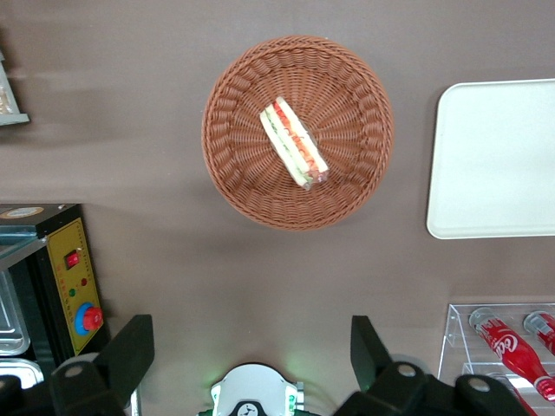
<question>Pick the farther one: the sandwich at x=295, y=143 or the spot at x=136, y=135.</question>
<answer>The spot at x=136, y=135.</answer>
<question>Tell me the distance from the viewpoint to the tray at x=493, y=156. Measure in cm.</question>
<answer>Approximately 56.5 cm.</answer>
<question>Camera-to-basket at x=235, y=165 range in cm?</question>
<answer>Approximately 56.7 cm.</answer>
<question>In this picture, how far from the camera is the spot at x=166, y=254 in cm?</question>
<answer>Approximately 64.4 cm.</answer>
<question>Say which is nearer to the lens: the spot at x=293, y=33 or the spot at x=212, y=363.</question>
<answer>The spot at x=293, y=33.</answer>
<question>please estimate depth for the spot at x=476, y=238
Measure in cm.</question>
<answer>Approximately 61.6 cm.</answer>
<question>Give me the range from the camera to the spot at x=141, y=339. Measure in cm.</question>
<answer>Approximately 13.6 cm.</answer>
<question>Guess how far the spot at x=259, y=394 is from the lens. Measure in cm.</question>
<answer>Approximately 64.7 cm.</answer>
